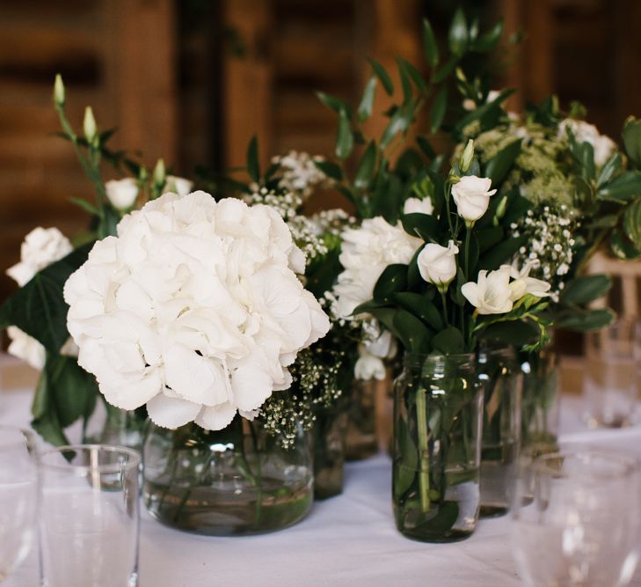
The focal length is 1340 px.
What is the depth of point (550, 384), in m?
1.13
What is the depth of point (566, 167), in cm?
106.4
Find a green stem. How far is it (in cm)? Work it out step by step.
Pixel: (423, 450)
Edge pixels: (420, 387), (426, 511)
Apparent size = sqrt((426 - 420)**2 + (511 - 387)**2) = 124 px
True size ~ 8.9 cm
Depth = focal length * true size / apparent size = 1340 * 8.9 / 124 = 96.2 cm
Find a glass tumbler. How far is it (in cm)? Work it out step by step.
Pixel: (611, 375)
Edge pixels: (607, 426), (616, 320)
Apparent size = sqrt((616 - 607)**2 + (426 - 320)**2) = 106 px
True size ~ 10.3 cm
Depth = focal length * true size / apparent size = 1340 * 10.3 / 106 = 130.2 cm
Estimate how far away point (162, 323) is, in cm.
86.5
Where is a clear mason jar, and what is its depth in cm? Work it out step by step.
Pixel: (436, 447)
Edge pixels: (434, 540), (440, 355)
Apparent size = sqrt((440 - 434)**2 + (540 - 355)**2) = 185 px
True size ~ 13.2 cm
Depth = focal length * true size / apparent size = 1340 * 13.2 / 185 = 95.6 cm
